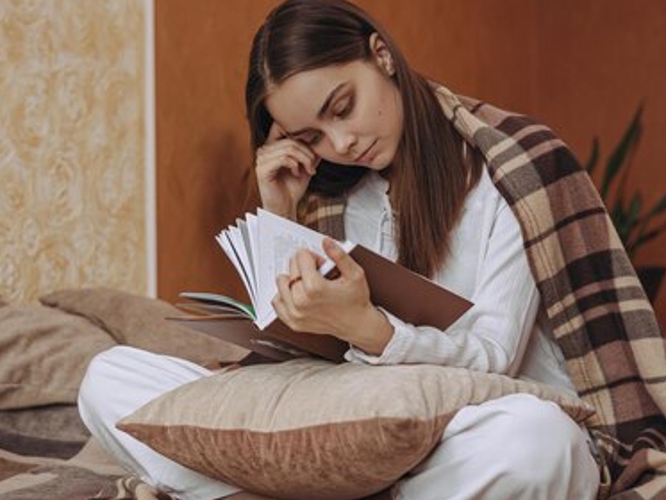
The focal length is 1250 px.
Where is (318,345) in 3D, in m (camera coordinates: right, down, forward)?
(-0.02, 0.14, 1.77)

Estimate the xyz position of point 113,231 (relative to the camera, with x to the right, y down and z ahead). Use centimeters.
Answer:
(-51, -4, 286)

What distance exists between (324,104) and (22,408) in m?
0.91

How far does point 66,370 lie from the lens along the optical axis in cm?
239

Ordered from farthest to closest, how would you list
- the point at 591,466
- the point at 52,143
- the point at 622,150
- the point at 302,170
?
the point at 622,150
the point at 52,143
the point at 302,170
the point at 591,466

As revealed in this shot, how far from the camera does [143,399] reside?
6.08 feet

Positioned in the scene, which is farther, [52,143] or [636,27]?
[636,27]

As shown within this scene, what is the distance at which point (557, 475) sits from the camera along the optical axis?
156 cm

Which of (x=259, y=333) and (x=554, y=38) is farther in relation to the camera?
(x=554, y=38)

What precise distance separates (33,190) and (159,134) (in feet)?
1.32

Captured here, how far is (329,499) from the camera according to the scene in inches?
66.9

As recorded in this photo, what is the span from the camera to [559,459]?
1550mm

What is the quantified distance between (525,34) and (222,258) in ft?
6.45

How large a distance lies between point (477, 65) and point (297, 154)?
2434 mm

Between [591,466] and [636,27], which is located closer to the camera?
[591,466]

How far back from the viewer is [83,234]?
2790mm

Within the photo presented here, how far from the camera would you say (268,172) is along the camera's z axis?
2.07 m

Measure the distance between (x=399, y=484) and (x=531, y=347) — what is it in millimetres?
396

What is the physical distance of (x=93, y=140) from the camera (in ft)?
9.20

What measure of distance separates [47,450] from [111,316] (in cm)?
35

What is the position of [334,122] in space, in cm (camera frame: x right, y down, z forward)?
(0, -20, 194)

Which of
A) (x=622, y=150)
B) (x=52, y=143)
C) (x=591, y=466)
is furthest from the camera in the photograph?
(x=622, y=150)

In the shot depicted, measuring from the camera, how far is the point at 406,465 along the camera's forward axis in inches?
62.1
